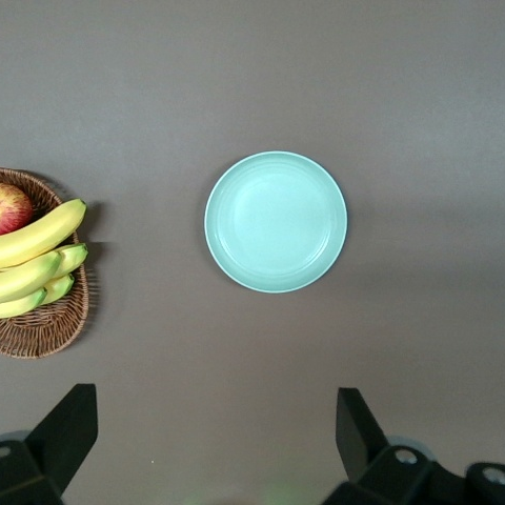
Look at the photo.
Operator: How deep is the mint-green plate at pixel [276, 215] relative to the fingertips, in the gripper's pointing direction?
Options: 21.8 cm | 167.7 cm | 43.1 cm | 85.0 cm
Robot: 43.1 cm
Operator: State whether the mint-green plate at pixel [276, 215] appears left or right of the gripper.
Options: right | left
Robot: right
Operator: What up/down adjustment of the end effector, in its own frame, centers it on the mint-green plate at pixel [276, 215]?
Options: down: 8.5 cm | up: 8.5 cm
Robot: up: 8.5 cm
